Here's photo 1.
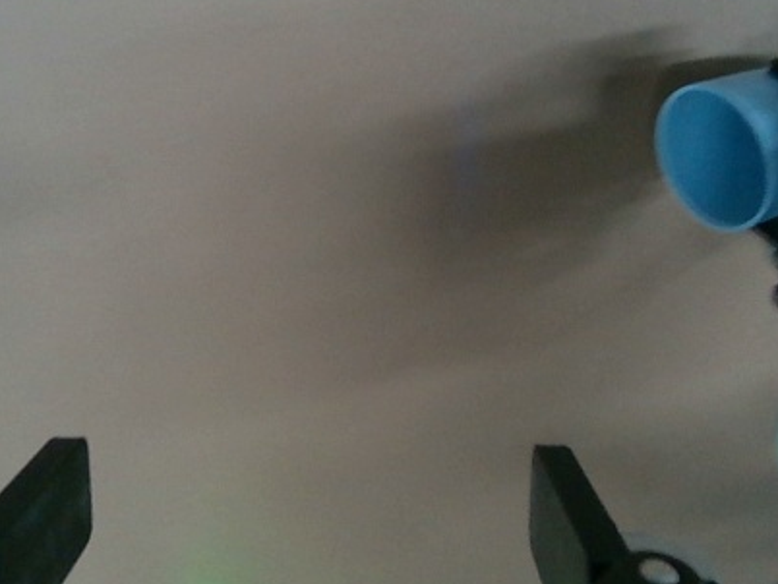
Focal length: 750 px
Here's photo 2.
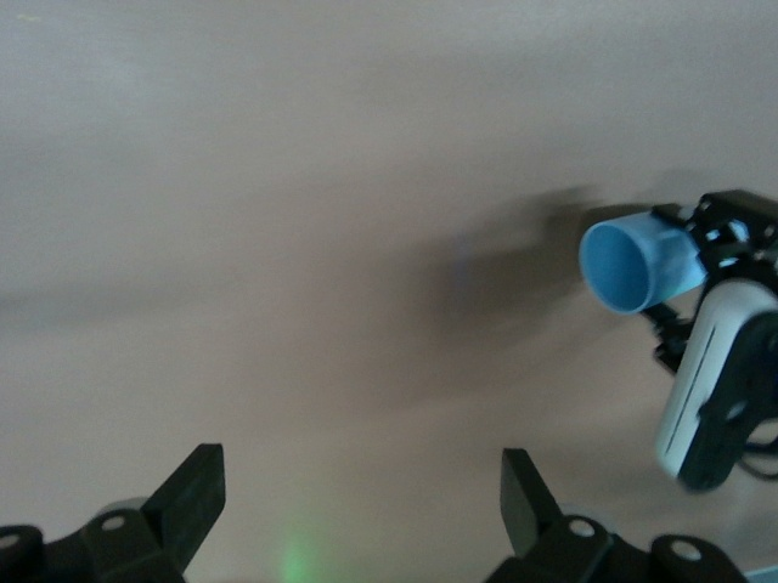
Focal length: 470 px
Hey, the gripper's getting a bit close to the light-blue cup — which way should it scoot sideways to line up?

Right

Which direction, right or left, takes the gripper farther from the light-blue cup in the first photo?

Left

